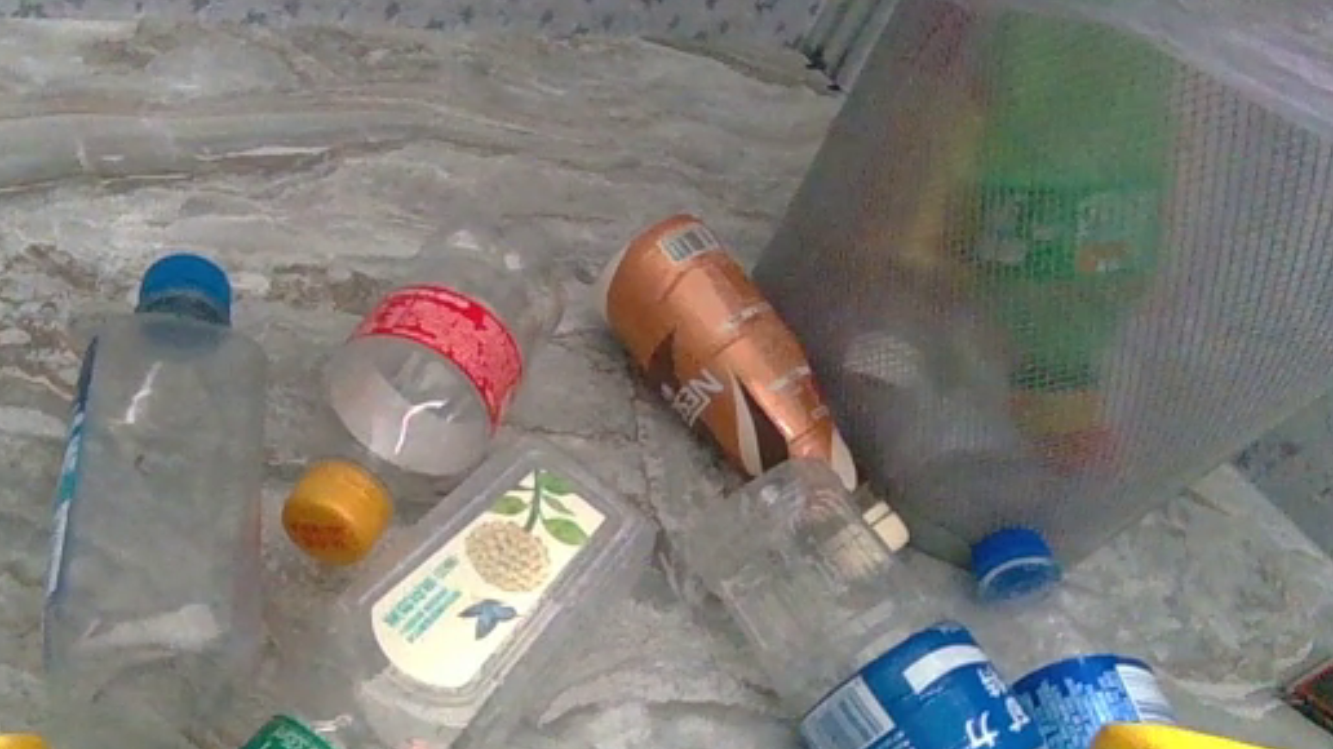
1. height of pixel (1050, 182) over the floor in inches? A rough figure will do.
Its height is 6 inches.
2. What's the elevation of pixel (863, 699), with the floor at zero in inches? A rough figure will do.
Its height is 2 inches.
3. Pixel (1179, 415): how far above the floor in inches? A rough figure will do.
Its height is 5 inches.
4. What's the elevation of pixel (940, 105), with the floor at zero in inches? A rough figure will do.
Its height is 6 inches.
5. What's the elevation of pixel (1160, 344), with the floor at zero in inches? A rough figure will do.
It's 5 inches up.
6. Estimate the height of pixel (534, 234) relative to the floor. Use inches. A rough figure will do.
Its height is 0 inches.
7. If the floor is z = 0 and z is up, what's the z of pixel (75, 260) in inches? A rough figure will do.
It's 0 inches up.
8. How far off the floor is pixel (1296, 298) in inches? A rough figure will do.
Its height is 7 inches.
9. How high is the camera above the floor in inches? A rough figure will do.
The camera is at 11 inches.
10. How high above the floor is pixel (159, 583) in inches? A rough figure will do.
It's 2 inches up.
